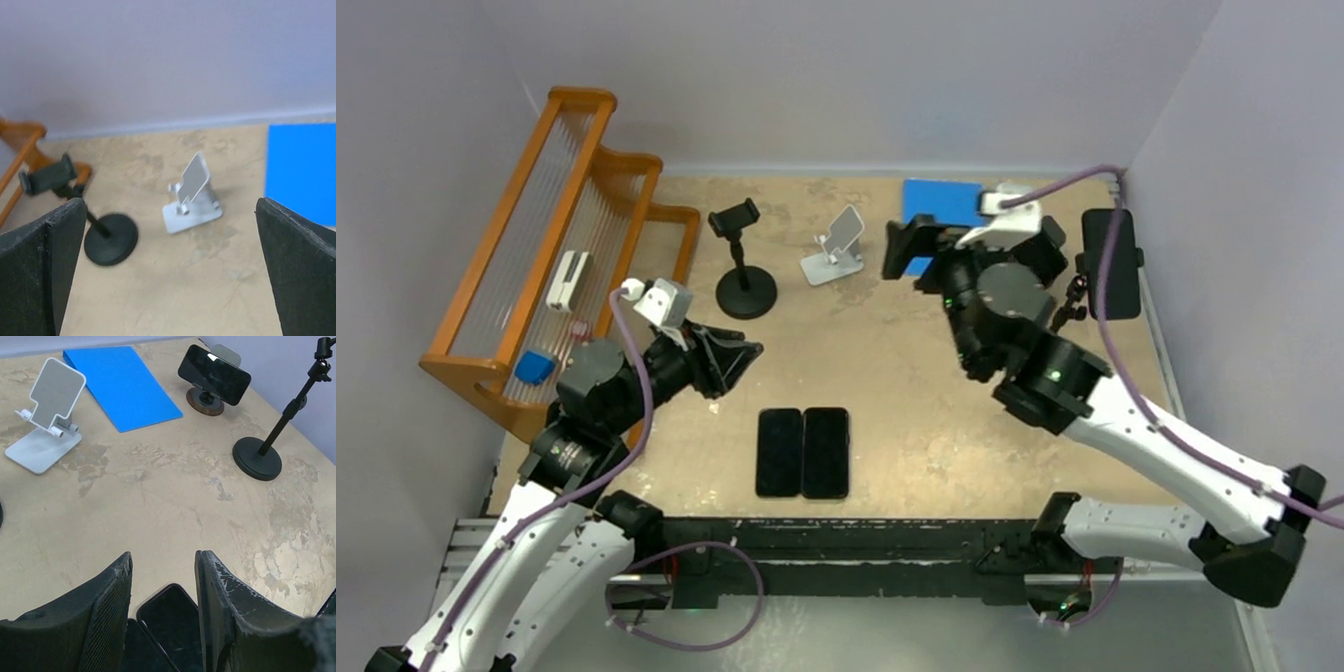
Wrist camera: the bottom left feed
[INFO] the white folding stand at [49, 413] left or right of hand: left
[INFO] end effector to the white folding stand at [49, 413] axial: 30.4 cm
